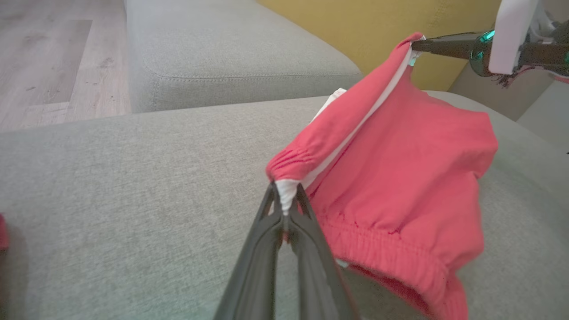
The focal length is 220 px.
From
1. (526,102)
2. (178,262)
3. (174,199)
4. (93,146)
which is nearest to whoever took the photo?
(178,262)

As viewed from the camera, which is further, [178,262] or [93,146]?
[93,146]

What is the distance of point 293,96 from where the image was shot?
1.598 feet

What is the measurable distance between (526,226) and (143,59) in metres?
0.59

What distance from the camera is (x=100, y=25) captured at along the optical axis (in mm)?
1402

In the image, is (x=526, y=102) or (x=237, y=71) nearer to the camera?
(x=237, y=71)

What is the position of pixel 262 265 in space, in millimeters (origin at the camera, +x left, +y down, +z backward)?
(7, 28, -64)

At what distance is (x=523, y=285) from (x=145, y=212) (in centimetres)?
26.2

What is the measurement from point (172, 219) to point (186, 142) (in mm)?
84

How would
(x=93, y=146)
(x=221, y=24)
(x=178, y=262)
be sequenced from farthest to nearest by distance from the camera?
(x=221, y=24)
(x=93, y=146)
(x=178, y=262)

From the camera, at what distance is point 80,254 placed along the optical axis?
11.0 centimetres

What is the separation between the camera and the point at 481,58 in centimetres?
21.5

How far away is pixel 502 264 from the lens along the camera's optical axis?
15.0cm

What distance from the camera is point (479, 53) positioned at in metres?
0.21

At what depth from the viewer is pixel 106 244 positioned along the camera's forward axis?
0.12 meters

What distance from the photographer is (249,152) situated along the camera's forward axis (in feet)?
0.63

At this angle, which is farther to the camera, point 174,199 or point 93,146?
point 93,146

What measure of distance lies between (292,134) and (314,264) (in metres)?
0.17

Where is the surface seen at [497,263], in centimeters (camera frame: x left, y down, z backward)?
(-15.5, 6.8, -15.0)

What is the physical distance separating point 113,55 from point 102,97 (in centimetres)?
45.5

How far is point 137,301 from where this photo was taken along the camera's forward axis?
3.94 inches

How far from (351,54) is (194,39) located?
479 millimetres

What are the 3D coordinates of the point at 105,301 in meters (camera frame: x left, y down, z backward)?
(0.085, 0.062, -0.098)
